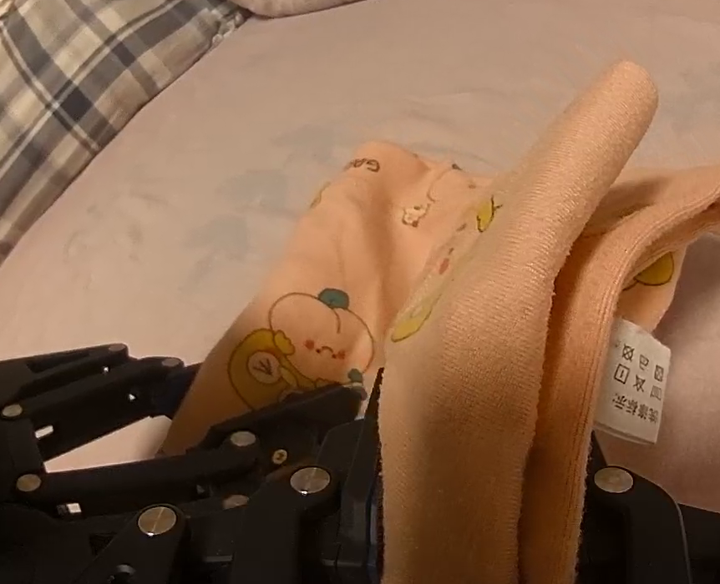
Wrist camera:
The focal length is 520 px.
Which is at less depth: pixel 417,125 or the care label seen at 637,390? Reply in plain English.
Pixel 417,125 and the care label seen at 637,390 differ in depth, and the closer of them is the care label seen at 637,390.
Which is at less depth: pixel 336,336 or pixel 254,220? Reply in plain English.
Pixel 336,336 and pixel 254,220 differ in depth, and the closer of them is pixel 336,336.
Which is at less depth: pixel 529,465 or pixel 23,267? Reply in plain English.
Pixel 529,465 and pixel 23,267 differ in depth, and the closer of them is pixel 529,465.
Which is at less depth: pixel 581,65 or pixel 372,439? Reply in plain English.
Pixel 581,65 and pixel 372,439 differ in depth, and the closer of them is pixel 372,439.
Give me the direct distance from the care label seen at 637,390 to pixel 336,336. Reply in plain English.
Pixel 336,336 lies at a distance from the care label seen at 637,390 of about 9.2 centimeters.
